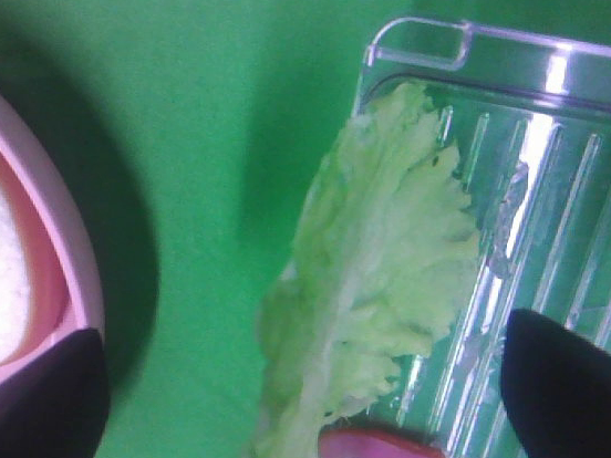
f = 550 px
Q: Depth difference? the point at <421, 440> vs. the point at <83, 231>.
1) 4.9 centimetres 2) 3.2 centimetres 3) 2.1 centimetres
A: 2
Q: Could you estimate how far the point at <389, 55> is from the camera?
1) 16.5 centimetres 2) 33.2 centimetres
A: 1
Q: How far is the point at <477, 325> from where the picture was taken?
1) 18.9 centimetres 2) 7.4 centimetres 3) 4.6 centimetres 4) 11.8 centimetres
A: 1
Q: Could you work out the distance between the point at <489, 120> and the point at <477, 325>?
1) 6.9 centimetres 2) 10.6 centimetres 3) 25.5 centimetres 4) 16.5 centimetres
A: 1
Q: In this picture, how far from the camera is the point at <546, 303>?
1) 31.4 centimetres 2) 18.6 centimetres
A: 2
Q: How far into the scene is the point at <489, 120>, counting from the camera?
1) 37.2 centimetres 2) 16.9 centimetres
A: 2
